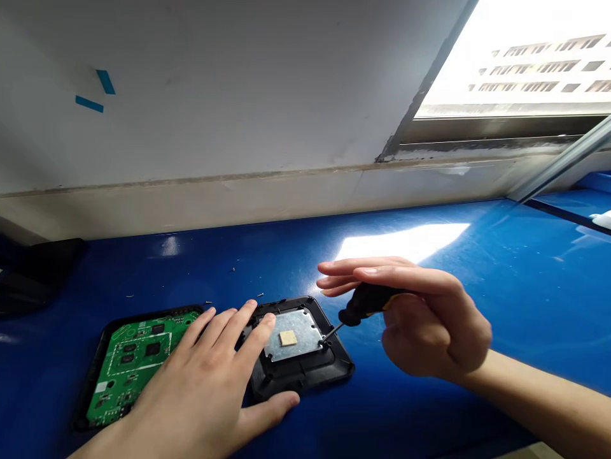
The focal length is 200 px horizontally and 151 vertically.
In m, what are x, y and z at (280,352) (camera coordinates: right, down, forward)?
(-0.027, 0.169, 0.210)

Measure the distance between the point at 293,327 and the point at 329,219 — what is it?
1.012ft

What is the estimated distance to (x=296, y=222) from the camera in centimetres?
45.5

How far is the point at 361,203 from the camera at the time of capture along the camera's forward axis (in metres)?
0.50

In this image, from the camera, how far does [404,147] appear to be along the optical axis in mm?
444

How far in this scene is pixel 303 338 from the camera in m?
0.23

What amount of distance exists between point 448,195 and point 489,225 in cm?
13.5

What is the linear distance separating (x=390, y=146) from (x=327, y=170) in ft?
0.42

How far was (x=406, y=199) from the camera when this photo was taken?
0.56m

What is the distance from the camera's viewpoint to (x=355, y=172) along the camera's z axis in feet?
1.40

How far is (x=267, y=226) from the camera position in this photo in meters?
0.43

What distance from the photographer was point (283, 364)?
20.9 cm

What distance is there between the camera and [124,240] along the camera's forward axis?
1.028ft

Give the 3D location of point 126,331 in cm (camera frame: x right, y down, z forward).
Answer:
(-20.3, 15.6, 19.2)

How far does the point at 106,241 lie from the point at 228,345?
13.15 inches

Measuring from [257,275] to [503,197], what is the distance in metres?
0.75

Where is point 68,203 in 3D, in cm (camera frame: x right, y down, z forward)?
(-37.4, -5.4, 24.2)
